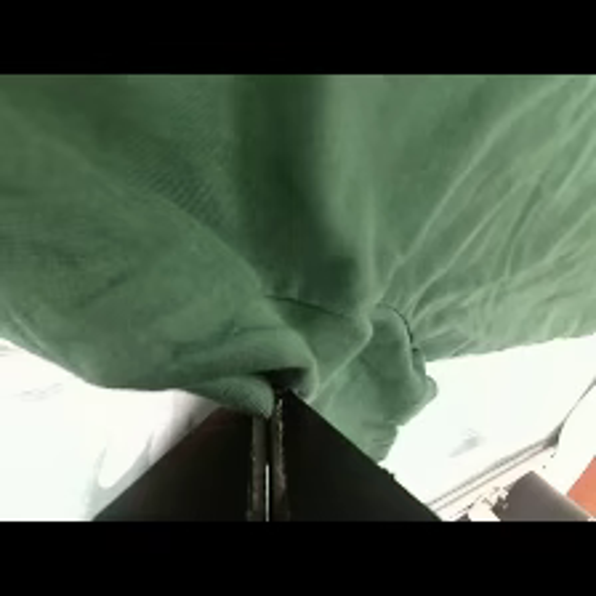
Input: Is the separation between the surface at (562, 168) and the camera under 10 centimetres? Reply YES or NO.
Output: NO.
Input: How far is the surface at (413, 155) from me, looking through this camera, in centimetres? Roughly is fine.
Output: Approximately 20 centimetres.
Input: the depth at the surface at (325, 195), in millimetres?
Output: Approximately 171 millimetres.
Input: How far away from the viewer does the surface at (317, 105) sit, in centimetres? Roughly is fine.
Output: Approximately 15 centimetres.
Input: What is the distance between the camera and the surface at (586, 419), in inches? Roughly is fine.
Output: Approximately 30 inches.
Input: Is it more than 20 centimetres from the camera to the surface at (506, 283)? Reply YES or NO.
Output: YES.
